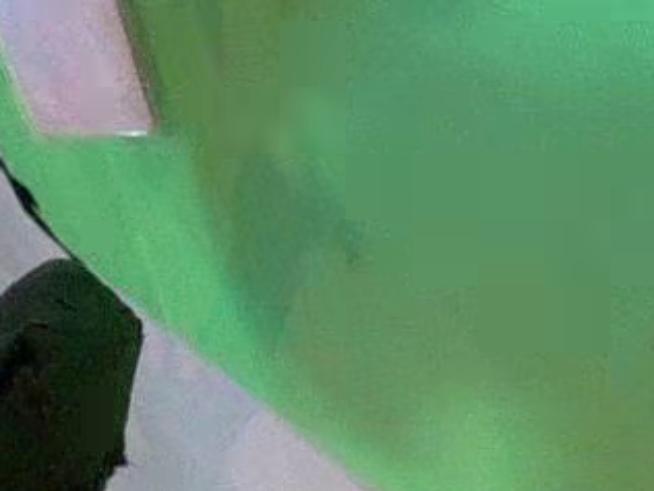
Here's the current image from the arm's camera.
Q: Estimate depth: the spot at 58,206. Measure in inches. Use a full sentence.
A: Measured from the camera, the spot at 58,206 is 17.0 inches away.
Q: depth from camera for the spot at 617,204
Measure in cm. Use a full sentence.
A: The depth of the spot at 617,204 is 14.0 centimeters.
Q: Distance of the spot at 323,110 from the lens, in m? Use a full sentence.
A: From the viewpoint of this photo, the spot at 323,110 is 0.190 meters away.
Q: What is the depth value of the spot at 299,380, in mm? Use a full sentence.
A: The spot at 299,380 is at a depth of 292 millimeters.
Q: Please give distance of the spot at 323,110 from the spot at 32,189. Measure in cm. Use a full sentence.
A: A straight line from the spot at 323,110 to the spot at 32,189 would be 31.2 centimeters long.
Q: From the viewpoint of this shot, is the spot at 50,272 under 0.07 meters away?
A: no
